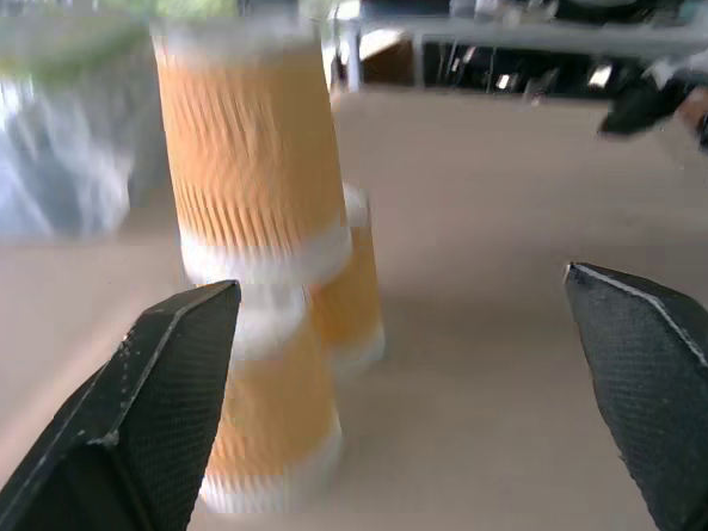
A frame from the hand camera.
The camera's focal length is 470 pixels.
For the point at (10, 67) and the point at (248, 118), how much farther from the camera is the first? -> 181 millimetres
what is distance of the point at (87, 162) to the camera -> 356 millimetres
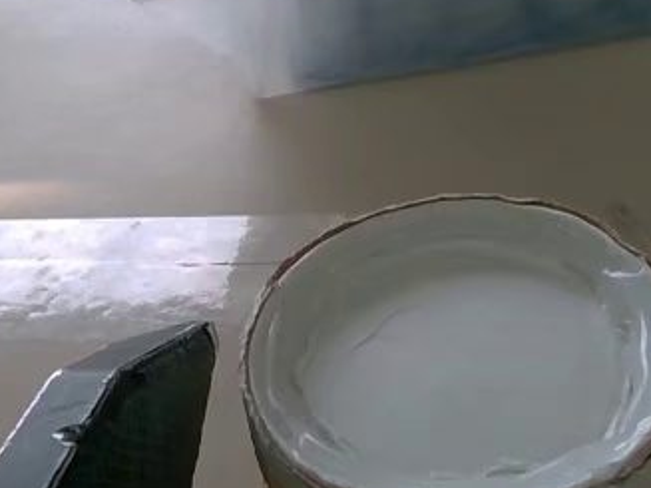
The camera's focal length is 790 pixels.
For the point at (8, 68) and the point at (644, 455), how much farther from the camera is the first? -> 331 millimetres
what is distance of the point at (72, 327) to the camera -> 226 millimetres
